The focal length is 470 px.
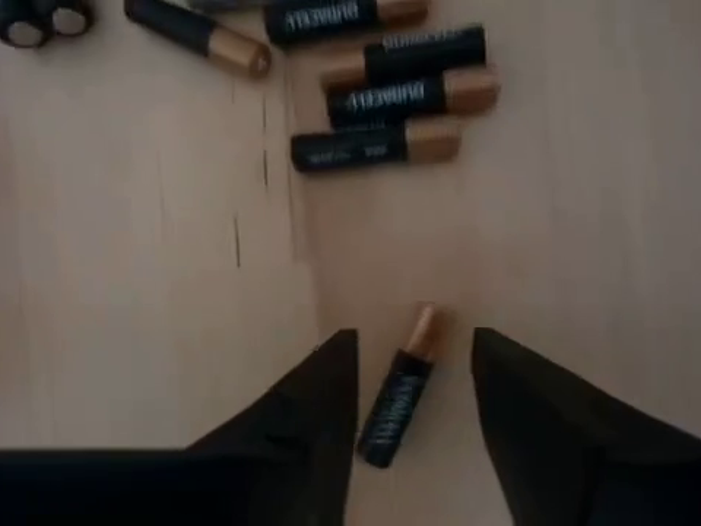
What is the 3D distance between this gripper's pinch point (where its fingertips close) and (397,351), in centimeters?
0.5

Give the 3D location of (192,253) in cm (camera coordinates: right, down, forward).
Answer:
(-4.5, -0.3, 13.5)

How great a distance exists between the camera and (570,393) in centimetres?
7.0

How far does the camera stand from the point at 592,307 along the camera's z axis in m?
0.113

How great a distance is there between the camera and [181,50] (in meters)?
0.138

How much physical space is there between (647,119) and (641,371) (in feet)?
0.200

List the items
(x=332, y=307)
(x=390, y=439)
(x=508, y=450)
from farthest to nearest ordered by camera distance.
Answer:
1. (x=332, y=307)
2. (x=390, y=439)
3. (x=508, y=450)

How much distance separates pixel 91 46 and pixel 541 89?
0.130m

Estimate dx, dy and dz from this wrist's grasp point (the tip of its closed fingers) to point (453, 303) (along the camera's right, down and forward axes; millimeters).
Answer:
(12, -10, 11)

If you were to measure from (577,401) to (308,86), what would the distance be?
0.102 metres

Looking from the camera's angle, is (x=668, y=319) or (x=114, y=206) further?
(x=114, y=206)

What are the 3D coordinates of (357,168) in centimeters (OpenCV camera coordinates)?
(0.2, -2.5, 12.6)

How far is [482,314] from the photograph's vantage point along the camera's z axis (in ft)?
0.387

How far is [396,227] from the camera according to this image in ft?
0.404

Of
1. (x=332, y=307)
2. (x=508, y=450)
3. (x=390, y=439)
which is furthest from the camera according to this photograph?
(x=332, y=307)

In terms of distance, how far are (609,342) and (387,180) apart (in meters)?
0.068

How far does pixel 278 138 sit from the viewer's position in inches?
5.15

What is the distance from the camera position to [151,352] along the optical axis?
13.7 centimetres

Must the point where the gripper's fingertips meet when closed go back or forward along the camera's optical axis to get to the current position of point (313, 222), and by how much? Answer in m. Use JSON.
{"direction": "forward", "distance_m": 0.019}

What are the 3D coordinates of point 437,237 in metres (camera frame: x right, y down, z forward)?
(0.022, -0.007, 0.121)

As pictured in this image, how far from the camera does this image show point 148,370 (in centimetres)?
13.7

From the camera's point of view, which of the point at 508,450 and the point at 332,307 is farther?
the point at 332,307

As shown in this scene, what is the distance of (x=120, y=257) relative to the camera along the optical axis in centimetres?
14.0

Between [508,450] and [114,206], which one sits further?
[114,206]

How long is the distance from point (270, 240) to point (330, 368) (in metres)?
0.058

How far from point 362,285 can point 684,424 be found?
0.084m

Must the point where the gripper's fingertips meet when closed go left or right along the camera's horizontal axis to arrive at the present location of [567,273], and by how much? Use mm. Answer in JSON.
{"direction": "right", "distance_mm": 39}
